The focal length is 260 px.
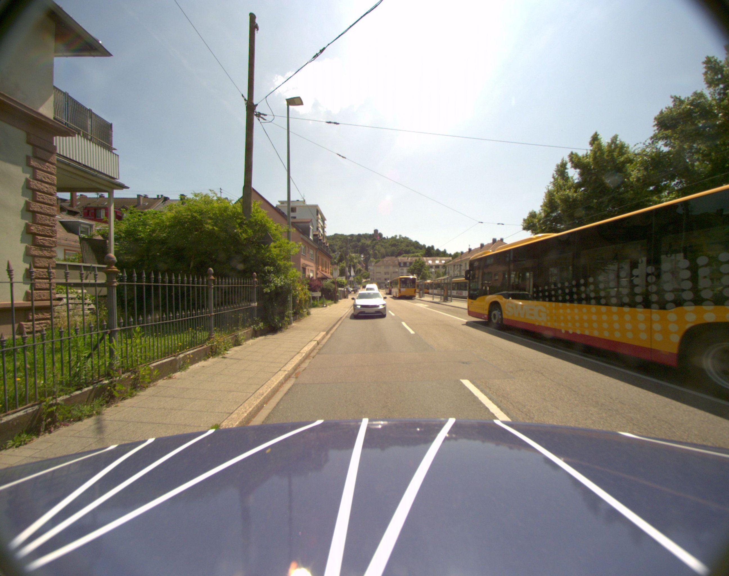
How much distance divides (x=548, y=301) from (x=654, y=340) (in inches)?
193

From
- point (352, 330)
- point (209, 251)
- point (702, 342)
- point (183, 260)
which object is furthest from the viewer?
point (352, 330)

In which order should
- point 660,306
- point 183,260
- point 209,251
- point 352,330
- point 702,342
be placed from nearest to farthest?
1. point 702,342
2. point 660,306
3. point 209,251
4. point 183,260
5. point 352,330

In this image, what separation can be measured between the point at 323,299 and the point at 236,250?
16372 mm

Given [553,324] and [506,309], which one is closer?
[553,324]

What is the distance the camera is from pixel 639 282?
424 centimetres

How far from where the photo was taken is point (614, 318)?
4.69m

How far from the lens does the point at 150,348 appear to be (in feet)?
17.6

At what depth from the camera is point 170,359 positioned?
433cm

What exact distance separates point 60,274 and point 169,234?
262cm

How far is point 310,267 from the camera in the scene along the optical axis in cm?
3121

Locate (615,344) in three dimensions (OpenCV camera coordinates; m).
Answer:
(4.53, 0.97, 4.65)

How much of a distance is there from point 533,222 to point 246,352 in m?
29.0

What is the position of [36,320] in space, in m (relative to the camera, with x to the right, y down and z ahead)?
(-7.07, 0.64, 5.50)

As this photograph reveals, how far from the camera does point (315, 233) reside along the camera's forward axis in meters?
38.7

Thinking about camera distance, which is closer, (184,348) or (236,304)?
(184,348)

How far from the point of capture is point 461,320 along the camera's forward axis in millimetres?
13053

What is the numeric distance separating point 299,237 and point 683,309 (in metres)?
28.7

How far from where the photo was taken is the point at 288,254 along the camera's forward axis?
9.21m

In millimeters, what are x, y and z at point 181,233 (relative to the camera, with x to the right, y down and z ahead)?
(-6067, -1882, 8424)

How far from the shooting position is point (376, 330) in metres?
10.3

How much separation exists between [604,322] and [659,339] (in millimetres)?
933

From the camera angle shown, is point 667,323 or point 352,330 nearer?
point 667,323
